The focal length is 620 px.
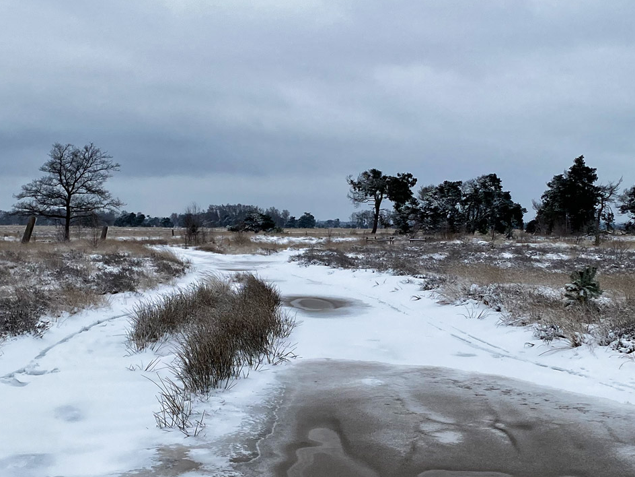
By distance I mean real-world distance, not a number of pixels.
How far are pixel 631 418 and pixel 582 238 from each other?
4498cm

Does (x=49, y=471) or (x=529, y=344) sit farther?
(x=529, y=344)

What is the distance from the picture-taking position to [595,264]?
27497 mm

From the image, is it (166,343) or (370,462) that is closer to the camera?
(370,462)

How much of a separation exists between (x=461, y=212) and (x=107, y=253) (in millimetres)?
48520

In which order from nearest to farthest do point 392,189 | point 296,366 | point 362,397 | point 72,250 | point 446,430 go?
point 446,430
point 362,397
point 296,366
point 72,250
point 392,189

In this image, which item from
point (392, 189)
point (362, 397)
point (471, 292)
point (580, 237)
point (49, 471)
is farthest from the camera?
point (392, 189)

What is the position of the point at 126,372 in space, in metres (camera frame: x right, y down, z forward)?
(-2.75, 1.93, 8.56)

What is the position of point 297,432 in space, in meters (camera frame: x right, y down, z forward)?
(-0.23, 2.06, 6.45)

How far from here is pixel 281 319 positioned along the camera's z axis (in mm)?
12687

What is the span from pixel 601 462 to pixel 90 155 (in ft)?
118

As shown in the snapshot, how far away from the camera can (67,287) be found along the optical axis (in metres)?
15.5

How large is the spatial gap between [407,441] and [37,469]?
3.51 m

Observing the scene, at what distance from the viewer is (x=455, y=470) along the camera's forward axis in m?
5.48

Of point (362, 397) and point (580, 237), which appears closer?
point (362, 397)

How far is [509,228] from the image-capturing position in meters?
63.9

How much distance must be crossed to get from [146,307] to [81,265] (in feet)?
34.1

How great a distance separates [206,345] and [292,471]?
3.51 meters

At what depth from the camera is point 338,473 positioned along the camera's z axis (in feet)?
17.7

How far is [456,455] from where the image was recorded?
5.84 metres

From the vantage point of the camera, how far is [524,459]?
5760 mm

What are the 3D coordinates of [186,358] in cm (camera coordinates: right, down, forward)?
(-185, 170, 846)

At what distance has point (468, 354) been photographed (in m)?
10.5
